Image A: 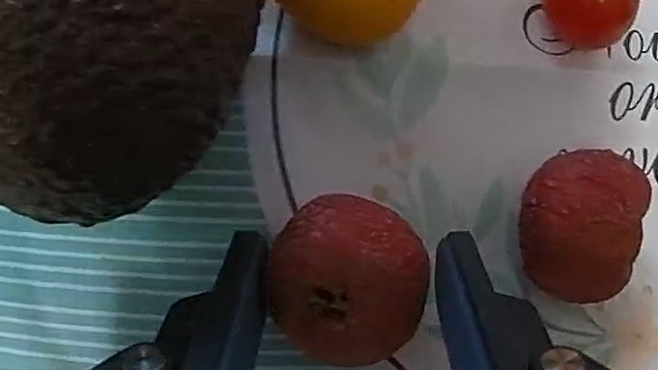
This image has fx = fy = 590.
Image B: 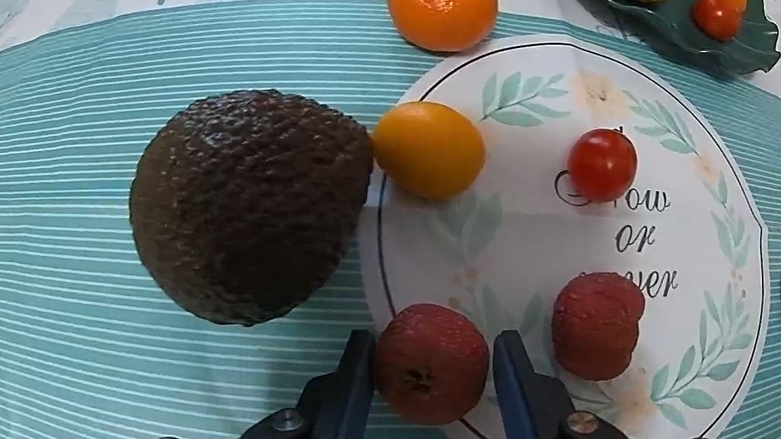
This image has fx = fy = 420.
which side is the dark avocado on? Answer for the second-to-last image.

left

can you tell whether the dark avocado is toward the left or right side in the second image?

left

